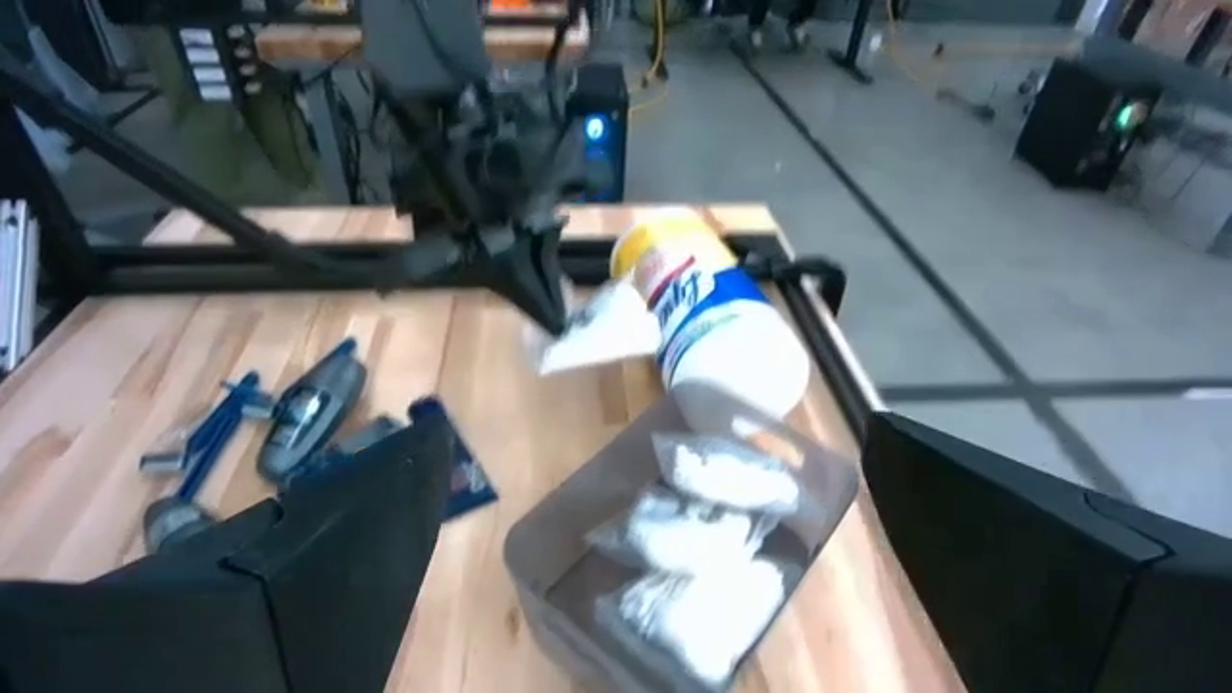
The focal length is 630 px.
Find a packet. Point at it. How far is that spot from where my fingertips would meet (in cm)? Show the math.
Where the fingertips would meet: pixel (673, 449), depth ≈ 10.9 cm
Packet: pixel (678, 536), depth ≈ 37.6 cm
Ahead = object depth - fingertip depth = 37.6 - 10.9 = 26.7 cm
Right of the fingertips ≈ 2.9 cm
Down from the fingertips ≈ 9.8 cm
Total distance = √(ahead² + right² + down²) = √(26.7² + 2.9² + 9.8²) = 28.6 cm
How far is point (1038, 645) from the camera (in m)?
0.071
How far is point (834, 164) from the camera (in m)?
3.223
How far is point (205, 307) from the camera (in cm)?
63.2
